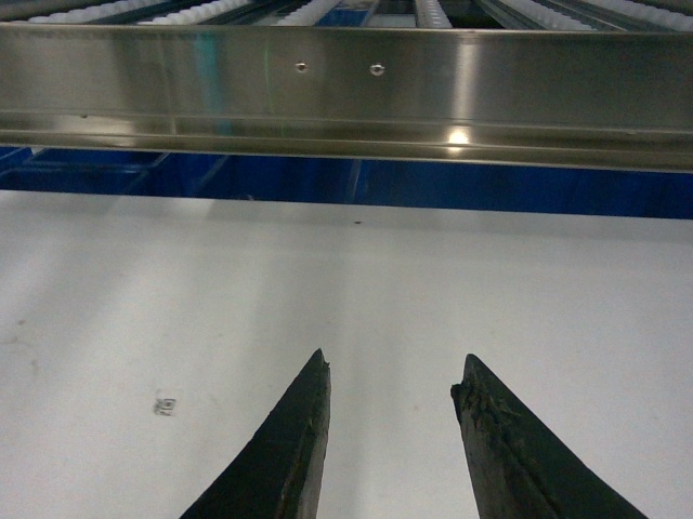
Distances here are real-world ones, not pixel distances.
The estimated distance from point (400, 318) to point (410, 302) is 20 millimetres.
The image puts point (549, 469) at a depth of 66 millimetres.
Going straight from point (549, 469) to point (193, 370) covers 301 millimetres.
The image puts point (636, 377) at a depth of 316 millimetres.
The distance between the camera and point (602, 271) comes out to 390 millimetres.
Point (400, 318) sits 355 millimetres from the camera.
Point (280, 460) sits 67 millimetres from the camera.
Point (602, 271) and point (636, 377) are 109 millimetres apart.
